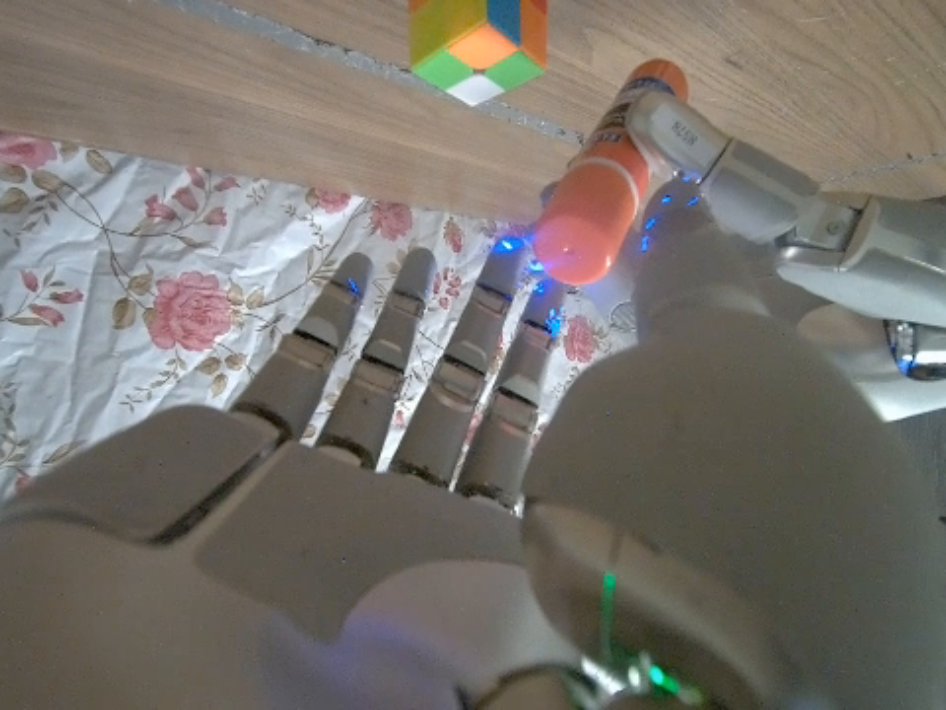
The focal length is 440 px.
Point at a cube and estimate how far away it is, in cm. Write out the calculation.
Pixel: (477, 38)
Edges: (410, 52), (544, 52)
Size in the image = 544 − 410 = 134 px
Physical size ≈ 6.4 cm
Distance = focal length × physical size / size in the image = 440 × 6.4 / 134 = 21.0 cm
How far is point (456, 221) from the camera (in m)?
0.645
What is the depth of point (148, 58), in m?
0.286
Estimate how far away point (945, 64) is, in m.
0.307
